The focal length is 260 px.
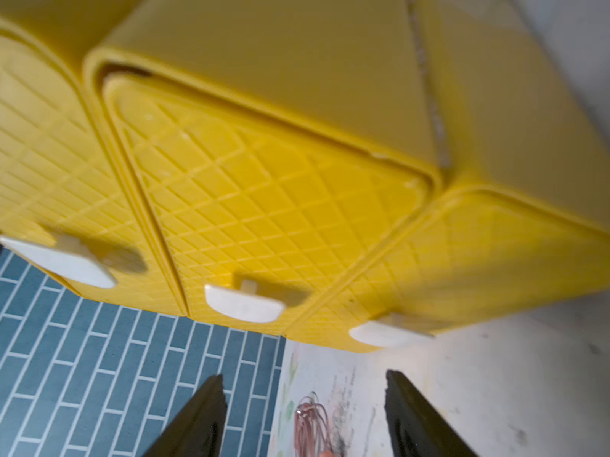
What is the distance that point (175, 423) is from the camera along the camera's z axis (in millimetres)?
67

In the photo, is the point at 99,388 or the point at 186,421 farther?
the point at 99,388

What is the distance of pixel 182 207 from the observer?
0.075 meters

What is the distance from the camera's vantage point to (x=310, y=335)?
190 millimetres

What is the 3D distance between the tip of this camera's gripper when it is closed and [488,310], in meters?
0.084

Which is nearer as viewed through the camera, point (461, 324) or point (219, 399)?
point (219, 399)

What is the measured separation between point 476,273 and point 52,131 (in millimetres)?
125

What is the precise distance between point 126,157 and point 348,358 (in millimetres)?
238

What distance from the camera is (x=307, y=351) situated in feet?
1.212

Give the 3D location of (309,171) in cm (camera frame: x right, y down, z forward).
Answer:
(0.1, -1.1, 5.5)

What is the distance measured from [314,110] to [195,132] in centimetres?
2.5

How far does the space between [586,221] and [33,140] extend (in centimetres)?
13.7

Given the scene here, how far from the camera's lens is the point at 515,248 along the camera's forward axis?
0.233ft

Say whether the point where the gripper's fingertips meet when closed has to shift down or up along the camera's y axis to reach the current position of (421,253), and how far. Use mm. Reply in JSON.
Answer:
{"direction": "up", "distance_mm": 47}

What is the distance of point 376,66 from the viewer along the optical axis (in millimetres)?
64

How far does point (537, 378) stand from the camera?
0.097m

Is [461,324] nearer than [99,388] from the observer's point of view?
Yes

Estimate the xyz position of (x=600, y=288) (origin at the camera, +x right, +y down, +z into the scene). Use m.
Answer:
(0.095, 0.018, 0.085)

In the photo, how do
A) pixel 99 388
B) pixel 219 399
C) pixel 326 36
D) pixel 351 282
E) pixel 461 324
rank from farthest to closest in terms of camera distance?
pixel 99 388
pixel 461 324
pixel 351 282
pixel 219 399
pixel 326 36

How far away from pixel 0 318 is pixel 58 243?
2.169ft

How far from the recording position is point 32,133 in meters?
0.062

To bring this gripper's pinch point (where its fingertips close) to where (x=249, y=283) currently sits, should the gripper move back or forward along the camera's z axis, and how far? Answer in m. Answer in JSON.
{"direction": "forward", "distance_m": 0.026}

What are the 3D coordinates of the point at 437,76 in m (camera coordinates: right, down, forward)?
(0.035, -0.038, 0.071)

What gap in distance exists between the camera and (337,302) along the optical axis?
12.7 centimetres

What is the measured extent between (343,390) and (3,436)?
0.660 meters

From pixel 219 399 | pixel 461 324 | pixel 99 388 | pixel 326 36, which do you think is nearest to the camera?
pixel 326 36

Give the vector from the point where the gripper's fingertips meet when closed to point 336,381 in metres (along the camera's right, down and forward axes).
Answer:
(0.034, 0.089, 0.159)
